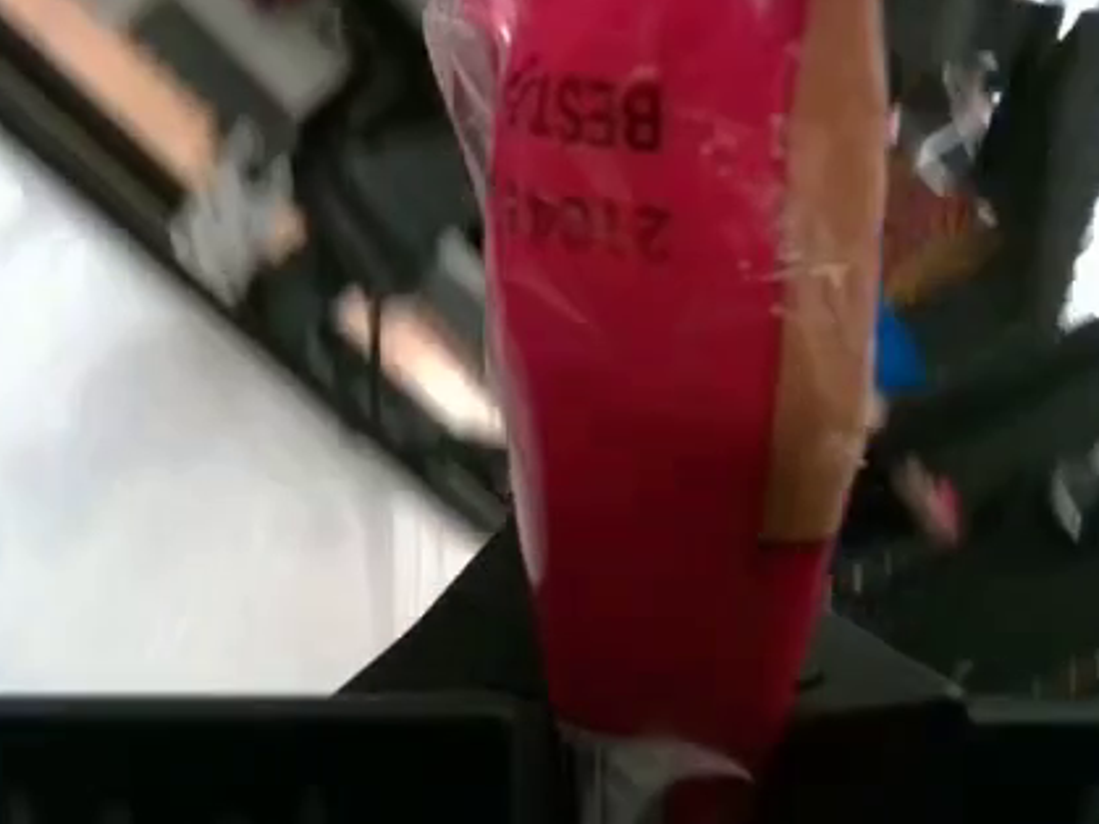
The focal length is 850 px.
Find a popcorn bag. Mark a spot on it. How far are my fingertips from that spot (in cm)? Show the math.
Where the fingertips would meet: at (592, 532), depth ≈ 11.0 cm
Popcorn bag: at (654, 35), depth ≈ 5.6 cm
Forward = object depth - fingertip depth = 5.6 - 11.0 = -5.4 cm
Right of the fingertips ≈ -0.1 cm
Down from the fingertips ≈ -4.2 cm
Straight-line distance = √(forward² + right² + down²) = √((-5.4)² + (-0.1)² + (-4.2)²) = 6.8 cm
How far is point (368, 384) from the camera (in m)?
0.607
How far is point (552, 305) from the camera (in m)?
0.059
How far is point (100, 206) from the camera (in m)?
0.493
